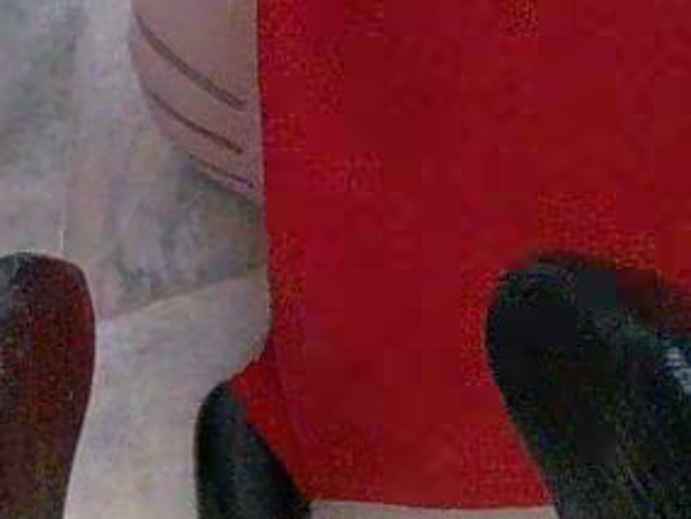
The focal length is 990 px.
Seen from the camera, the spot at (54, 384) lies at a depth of 8.5 cm.
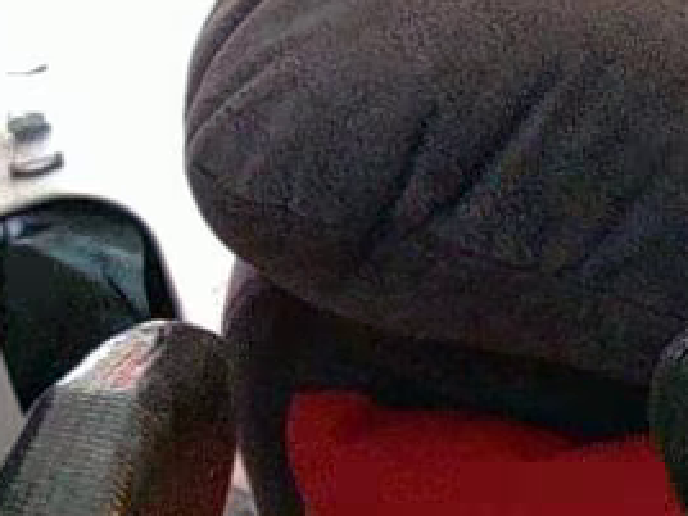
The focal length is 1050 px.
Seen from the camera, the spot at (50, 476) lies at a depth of 7.1 cm.
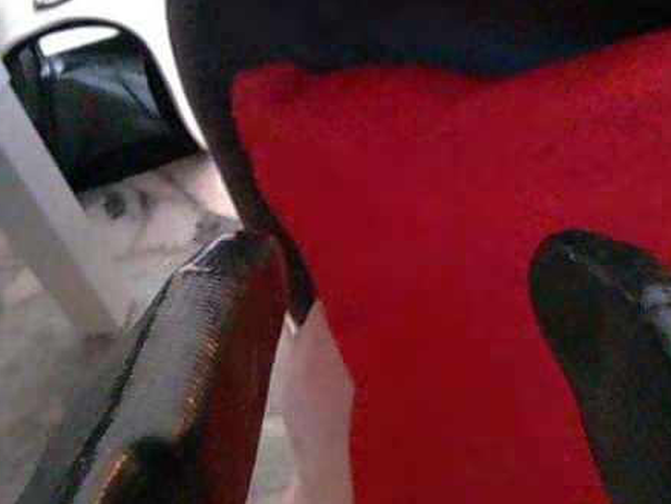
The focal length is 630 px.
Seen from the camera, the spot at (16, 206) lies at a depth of 54.4 cm.
